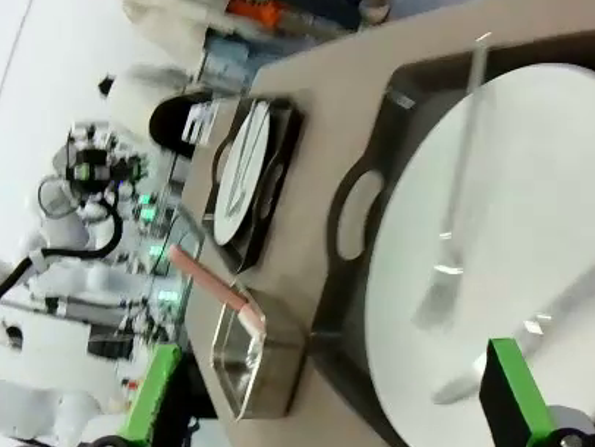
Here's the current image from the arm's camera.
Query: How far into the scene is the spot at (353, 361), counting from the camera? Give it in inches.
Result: 18.5 in
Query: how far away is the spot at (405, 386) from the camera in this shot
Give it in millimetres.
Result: 367 mm
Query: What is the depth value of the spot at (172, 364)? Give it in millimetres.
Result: 132 mm
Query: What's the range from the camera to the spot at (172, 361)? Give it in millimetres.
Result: 133 mm
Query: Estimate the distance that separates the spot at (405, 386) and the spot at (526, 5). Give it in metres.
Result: 0.304 m
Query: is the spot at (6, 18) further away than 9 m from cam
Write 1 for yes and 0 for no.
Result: 0
